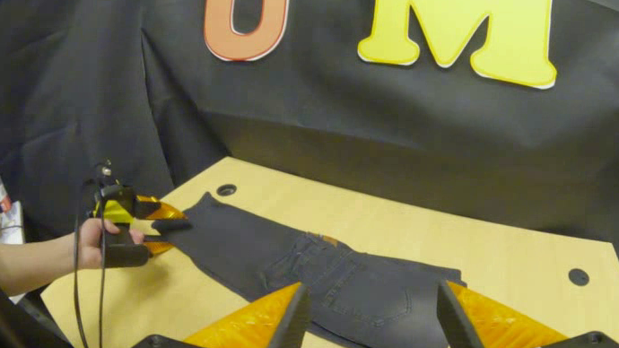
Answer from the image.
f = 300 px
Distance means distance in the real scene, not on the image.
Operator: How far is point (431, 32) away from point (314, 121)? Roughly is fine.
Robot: Approximately 33 centimeters.
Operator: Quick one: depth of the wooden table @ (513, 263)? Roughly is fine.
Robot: Approximately 47 centimeters.
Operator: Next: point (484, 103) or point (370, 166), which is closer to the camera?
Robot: Point (484, 103).
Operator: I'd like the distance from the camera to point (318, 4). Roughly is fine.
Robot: Approximately 52 centimeters.
